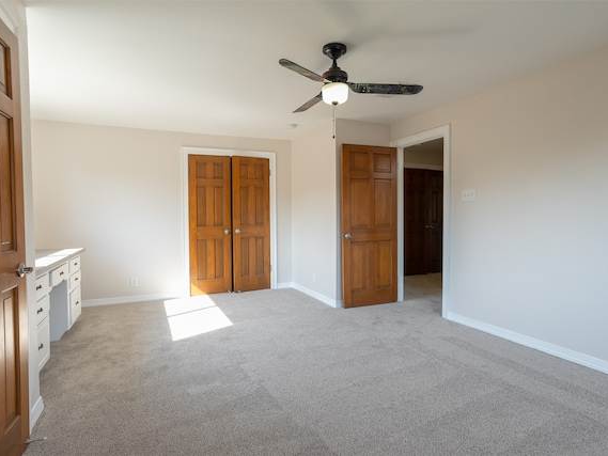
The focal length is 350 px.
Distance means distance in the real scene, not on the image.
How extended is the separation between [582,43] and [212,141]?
4.40 meters

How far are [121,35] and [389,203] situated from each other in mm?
3464

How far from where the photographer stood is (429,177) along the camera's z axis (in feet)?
23.3

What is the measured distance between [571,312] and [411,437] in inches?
75.4

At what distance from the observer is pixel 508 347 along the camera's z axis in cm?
311

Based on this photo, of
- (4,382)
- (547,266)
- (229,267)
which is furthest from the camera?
(229,267)

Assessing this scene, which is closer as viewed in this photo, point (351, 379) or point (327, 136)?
point (351, 379)

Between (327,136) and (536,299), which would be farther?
(327,136)

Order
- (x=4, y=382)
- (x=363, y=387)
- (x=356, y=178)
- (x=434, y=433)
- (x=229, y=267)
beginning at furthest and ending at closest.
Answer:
(x=229, y=267), (x=356, y=178), (x=363, y=387), (x=434, y=433), (x=4, y=382)

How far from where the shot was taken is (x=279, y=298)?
16.4 feet

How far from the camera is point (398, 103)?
3.80 m

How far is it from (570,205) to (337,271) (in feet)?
8.34

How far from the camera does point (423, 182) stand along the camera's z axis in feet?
23.1

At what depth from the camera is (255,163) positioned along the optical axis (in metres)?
5.51

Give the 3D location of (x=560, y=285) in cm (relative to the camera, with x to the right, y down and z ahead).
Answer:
(214, 48, 289)

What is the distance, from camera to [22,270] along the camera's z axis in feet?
5.75

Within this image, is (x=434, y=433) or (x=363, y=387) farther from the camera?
(x=363, y=387)

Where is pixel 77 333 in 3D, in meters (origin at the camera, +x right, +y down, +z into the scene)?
(-2.31, 1.08, 3.53)

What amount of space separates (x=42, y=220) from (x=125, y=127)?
161 cm

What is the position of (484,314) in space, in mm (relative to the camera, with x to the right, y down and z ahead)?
(1853, 889, 3557)

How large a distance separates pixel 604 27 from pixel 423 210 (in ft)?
16.1

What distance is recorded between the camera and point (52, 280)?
2.94 m

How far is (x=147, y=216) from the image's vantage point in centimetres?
491
